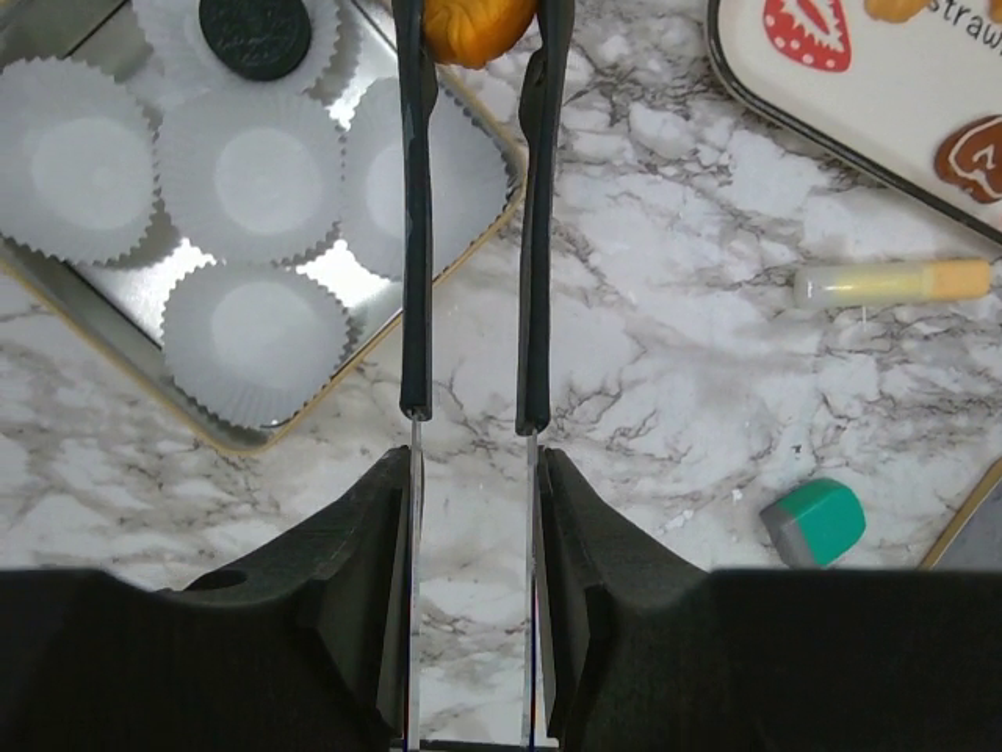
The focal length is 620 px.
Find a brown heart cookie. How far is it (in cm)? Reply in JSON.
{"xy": [968, 157], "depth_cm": 34.4}
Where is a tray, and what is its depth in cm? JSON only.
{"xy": [113, 304], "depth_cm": 29.0}
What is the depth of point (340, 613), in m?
0.064
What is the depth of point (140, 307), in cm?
29.3
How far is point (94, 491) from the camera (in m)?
0.306
